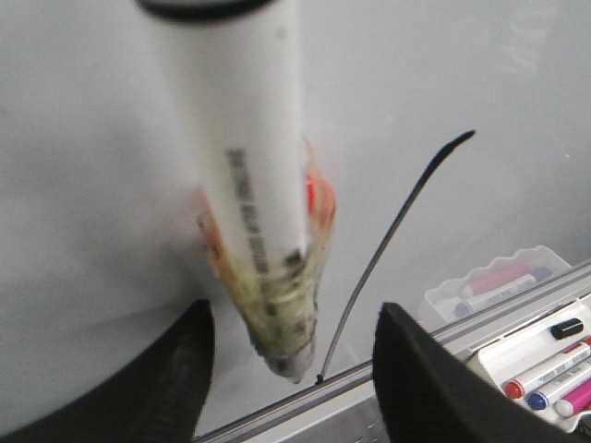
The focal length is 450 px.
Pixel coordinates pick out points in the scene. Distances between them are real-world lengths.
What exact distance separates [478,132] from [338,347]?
0.12 meters

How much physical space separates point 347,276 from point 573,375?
0.41 m

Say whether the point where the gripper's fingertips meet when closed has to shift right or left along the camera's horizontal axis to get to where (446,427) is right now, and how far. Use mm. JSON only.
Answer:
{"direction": "right", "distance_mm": 24}

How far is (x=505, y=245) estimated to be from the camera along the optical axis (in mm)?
211

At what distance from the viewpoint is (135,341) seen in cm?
11.8

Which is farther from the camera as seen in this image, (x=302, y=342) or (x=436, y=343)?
(x=302, y=342)

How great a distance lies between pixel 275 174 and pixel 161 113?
0.080ft

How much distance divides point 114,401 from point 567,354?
0.51 meters

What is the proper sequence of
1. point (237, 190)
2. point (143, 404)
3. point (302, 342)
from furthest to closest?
point (302, 342) → point (237, 190) → point (143, 404)

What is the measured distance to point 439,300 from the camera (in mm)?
224

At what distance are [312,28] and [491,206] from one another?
0.12 metres

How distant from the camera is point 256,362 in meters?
0.17

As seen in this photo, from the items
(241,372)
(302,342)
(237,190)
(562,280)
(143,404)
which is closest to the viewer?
(143,404)

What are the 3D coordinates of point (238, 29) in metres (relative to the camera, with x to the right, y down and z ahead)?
(-0.009, -0.026, 0.068)

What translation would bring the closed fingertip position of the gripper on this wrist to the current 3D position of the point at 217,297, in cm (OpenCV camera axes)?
(-2.1, -0.8, 0.6)

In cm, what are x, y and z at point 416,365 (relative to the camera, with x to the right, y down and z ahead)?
(2.3, 3.1, 8.7)

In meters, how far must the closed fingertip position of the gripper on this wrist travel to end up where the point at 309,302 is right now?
0.009

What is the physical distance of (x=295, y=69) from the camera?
3.24 inches

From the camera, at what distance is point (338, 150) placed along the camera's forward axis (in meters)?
0.10

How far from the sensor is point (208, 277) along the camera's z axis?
11.3 cm

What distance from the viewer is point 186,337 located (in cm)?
9.0

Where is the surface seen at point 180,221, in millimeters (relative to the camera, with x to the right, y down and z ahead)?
(-24, 4, 96)

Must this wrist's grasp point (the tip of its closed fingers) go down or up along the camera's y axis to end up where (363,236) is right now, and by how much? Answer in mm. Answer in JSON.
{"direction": "up", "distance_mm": 23}

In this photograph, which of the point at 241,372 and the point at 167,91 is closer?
the point at 167,91

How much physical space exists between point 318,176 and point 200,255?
3.3 cm

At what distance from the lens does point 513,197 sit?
0.17 meters
